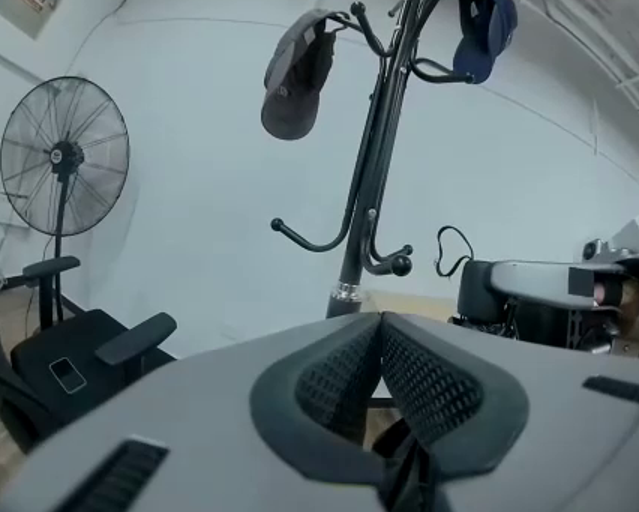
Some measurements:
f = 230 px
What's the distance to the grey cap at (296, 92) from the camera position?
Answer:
That's 0.406 metres.
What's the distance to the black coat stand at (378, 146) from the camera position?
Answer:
That's 0.309 metres.
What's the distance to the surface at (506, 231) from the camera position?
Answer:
That's 1.164 metres.
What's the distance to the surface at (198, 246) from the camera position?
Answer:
That's 1.249 metres.
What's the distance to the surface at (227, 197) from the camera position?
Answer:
That's 1.198 metres.
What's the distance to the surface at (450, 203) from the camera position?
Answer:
That's 1.151 metres.
